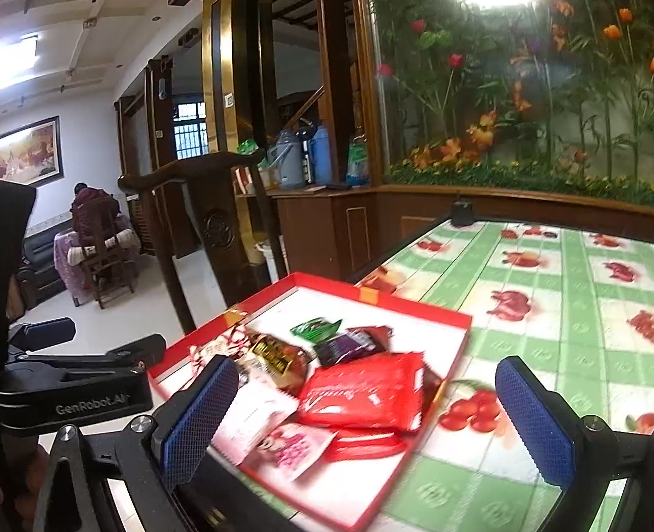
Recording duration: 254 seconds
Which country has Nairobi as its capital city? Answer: Nairobi is the capital city of Kenya.
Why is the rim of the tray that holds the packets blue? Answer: The rim is red, not blue.
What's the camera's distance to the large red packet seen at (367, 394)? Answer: 21.0 cm
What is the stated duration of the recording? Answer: The stated duration of the recording is 254 seconds.
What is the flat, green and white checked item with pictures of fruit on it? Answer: It is a tablecloth covering the table.
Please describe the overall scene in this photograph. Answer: A gripper is positioned over a table with a patterned cloth, where a tray holds several wrapped packets. Behind the table are dark wooden furniture and a large panel decorated with flowers and foliage. Farther back, a person sits at another table in a room with white walls and a framed picture.
